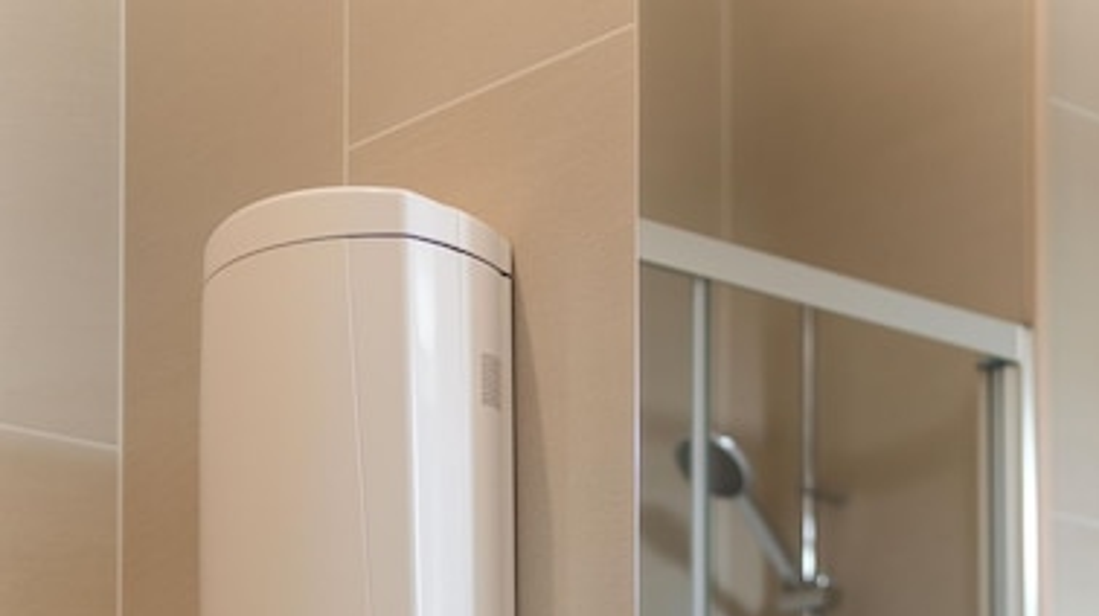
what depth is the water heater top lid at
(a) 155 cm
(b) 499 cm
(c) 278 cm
c
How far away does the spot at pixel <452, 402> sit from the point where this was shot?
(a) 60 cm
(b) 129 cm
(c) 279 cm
c
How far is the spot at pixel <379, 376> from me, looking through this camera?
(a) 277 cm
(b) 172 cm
a
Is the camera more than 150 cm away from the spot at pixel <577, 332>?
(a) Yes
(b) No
a
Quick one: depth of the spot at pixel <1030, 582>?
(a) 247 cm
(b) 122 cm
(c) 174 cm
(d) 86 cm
a
